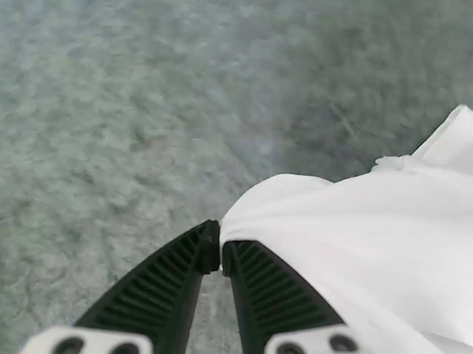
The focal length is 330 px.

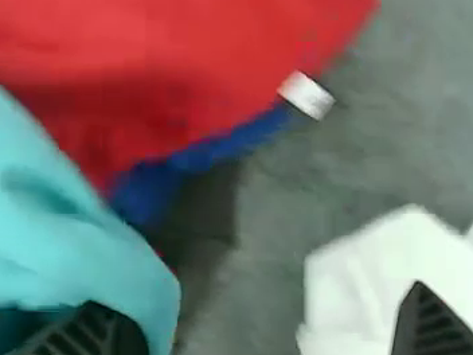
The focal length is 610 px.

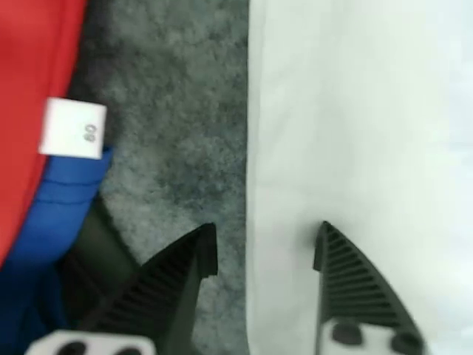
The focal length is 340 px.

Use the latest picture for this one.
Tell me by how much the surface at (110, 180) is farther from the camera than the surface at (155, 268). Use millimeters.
23 mm
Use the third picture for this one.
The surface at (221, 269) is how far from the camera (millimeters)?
141 mm
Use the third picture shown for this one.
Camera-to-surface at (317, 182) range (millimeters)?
131 mm
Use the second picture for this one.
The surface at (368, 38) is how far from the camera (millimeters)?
265 mm
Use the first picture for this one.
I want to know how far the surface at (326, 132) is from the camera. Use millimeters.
235 mm
